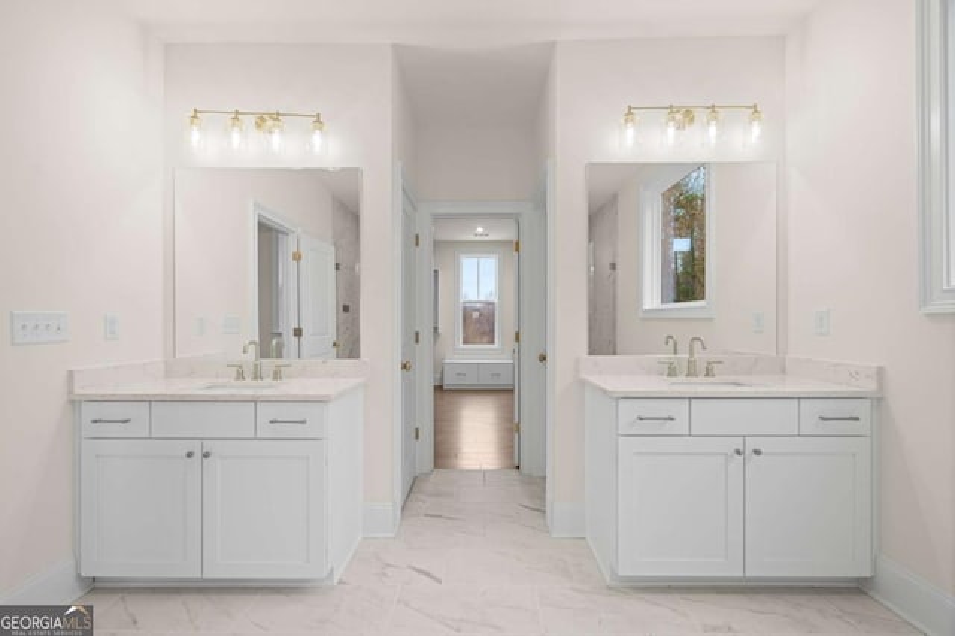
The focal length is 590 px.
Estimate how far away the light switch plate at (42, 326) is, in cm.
225.8
